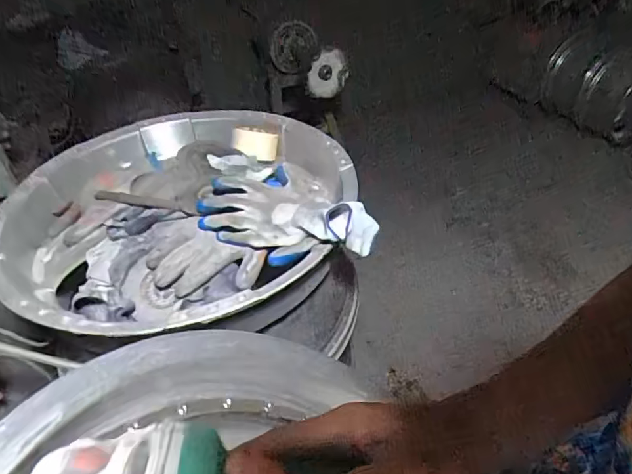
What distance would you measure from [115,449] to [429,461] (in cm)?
16.4

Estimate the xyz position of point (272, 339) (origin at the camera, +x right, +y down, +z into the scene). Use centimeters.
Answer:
(-4.3, 10.2, 45.5)

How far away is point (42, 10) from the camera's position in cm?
140.4

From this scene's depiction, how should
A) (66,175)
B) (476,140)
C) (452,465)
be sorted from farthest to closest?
(66,175) > (476,140) > (452,465)

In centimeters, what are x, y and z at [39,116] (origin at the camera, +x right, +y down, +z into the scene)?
(-106.0, -46.3, 180.9)

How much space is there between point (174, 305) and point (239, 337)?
0.197 meters

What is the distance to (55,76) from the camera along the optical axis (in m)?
1.632

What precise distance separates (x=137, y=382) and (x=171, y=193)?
0.444 m

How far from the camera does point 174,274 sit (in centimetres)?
58.6

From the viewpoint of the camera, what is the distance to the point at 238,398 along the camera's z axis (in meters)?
0.455

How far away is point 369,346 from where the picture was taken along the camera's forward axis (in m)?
1.588

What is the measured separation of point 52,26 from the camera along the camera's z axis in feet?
4.819

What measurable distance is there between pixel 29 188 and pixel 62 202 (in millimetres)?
54

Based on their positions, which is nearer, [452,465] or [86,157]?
[452,465]

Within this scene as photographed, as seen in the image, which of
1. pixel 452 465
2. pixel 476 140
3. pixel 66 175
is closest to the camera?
pixel 452 465

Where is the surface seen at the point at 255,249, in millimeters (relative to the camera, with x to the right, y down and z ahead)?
(-84, 17, 640)

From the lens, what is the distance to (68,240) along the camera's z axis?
27.08 inches

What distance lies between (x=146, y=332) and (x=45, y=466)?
0.967 feet

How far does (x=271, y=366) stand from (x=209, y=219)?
0.256 m

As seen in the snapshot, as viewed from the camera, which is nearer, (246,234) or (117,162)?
(246,234)

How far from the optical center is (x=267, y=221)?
61.8cm

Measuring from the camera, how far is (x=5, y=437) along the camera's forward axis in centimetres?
24.6

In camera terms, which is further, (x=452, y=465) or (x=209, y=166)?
(x=209, y=166)
